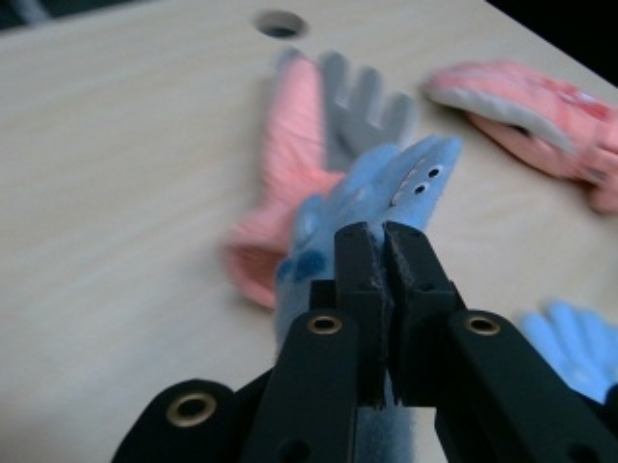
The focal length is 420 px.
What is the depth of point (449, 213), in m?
0.303
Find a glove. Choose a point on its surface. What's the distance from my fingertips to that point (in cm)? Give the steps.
Where the fingertips would meet: at (375, 259), depth ~ 11.4 cm
Glove: at (586, 139), depth ~ 31.0 cm
Forward = object depth - fingertip depth = 31.0 - 11.4 = 19.6 cm
Right of the fingertips ~ 17.3 cm
Down from the fingertips ~ -7.6 cm
Distance = sqrt(forward**2 + right**2 + down**2) = sqrt(19.6**2 + 17.3**2 + (-7.6)**2) = 27.2 cm
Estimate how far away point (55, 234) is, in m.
0.244
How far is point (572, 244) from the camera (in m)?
0.306
